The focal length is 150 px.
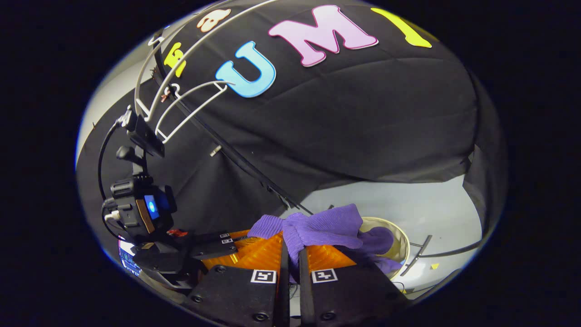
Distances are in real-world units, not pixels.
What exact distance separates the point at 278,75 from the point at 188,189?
106.4 cm

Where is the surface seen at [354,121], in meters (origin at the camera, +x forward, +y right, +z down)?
(0.620, 0.302, -0.247)

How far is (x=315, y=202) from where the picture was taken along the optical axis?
3.356 feet

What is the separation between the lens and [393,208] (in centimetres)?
56.1

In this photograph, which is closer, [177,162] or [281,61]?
[281,61]

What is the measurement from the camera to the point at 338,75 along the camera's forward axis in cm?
45.8

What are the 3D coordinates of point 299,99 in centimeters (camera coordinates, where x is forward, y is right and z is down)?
(61.3, 3.9, -35.9)

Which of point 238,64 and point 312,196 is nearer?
point 238,64

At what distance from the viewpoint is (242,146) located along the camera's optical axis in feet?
3.271

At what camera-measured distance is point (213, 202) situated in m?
1.068

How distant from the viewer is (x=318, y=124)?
702mm

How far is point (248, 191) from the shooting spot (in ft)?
4.031

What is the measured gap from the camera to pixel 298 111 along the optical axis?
674mm

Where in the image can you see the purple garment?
[317, 229]

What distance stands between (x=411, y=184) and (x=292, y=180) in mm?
881

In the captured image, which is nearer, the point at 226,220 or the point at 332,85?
the point at 332,85

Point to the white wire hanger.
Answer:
(190, 102)

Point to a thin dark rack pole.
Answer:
[236,159]

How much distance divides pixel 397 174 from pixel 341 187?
39.8 cm

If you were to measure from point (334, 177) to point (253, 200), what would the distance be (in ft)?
2.522
